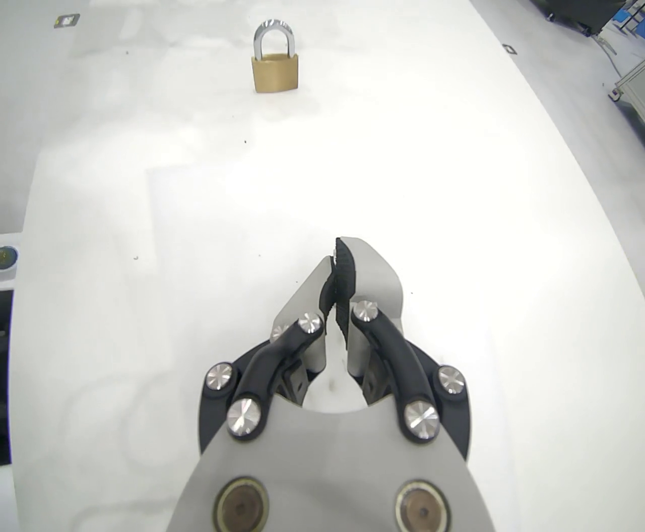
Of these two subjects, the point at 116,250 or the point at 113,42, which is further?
the point at 113,42

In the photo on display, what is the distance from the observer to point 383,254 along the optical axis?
205mm

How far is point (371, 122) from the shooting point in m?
0.258

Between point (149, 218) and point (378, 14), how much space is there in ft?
1.384

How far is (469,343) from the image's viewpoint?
189 millimetres

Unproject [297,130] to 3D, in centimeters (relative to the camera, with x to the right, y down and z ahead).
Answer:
(-2.7, -12.2, 24.0)

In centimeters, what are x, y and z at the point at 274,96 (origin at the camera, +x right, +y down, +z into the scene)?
(-5.3, -16.6, 25.2)

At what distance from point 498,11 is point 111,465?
142.52 inches

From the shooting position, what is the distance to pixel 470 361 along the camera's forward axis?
0.184 meters

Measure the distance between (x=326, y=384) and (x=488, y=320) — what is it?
14.4 centimetres

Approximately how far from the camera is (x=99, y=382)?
14.4 centimetres

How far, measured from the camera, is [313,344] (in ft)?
0.272

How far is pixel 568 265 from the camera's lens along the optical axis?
0.763 feet

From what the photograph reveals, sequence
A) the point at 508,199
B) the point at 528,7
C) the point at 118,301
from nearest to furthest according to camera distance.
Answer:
the point at 118,301 → the point at 508,199 → the point at 528,7

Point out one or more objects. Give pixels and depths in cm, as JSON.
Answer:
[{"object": "padlock", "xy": [274, 69], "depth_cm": 23.2}]

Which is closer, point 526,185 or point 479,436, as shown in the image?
point 479,436

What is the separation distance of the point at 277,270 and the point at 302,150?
0.121 meters

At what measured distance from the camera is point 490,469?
0.519 ft
